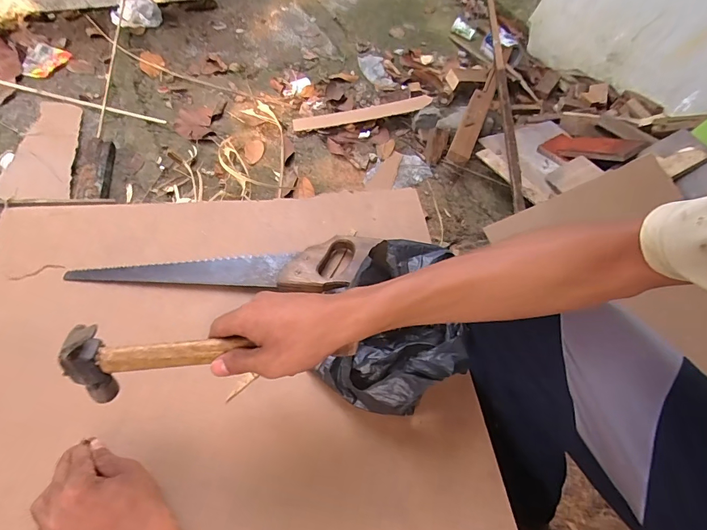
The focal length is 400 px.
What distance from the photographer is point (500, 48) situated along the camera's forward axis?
1.60m

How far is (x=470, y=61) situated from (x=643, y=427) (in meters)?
1.72

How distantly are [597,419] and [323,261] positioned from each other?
0.36 m

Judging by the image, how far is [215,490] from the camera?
0.41 m

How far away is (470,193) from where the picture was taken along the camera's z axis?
1205 millimetres

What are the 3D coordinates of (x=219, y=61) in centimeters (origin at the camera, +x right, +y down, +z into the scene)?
(-47.9, -72.9, 143.9)

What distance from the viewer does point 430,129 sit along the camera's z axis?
126.6cm

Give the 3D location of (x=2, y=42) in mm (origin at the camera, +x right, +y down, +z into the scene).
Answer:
(-1200, -760, 1374)

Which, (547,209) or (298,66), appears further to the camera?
(298,66)

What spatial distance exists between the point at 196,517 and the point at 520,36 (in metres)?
2.24

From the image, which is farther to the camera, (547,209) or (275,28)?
(275,28)

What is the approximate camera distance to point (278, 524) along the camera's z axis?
0.40 m

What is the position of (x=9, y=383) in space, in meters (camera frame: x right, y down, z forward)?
(-0.394, 0.136, 0.461)

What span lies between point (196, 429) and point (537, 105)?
64.79 inches

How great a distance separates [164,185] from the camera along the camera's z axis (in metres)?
1.07

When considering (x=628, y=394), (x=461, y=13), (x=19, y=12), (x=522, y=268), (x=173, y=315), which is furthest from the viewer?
(x=461, y=13)

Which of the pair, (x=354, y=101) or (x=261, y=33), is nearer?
(x=354, y=101)

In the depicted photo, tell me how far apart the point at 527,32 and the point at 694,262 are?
203.7cm

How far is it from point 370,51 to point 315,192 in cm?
84.6

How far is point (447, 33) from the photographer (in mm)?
1869

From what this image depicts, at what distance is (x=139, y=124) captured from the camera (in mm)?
1196

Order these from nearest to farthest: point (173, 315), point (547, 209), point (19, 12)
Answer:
point (173, 315) < point (547, 209) < point (19, 12)

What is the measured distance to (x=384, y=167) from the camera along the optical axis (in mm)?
1211
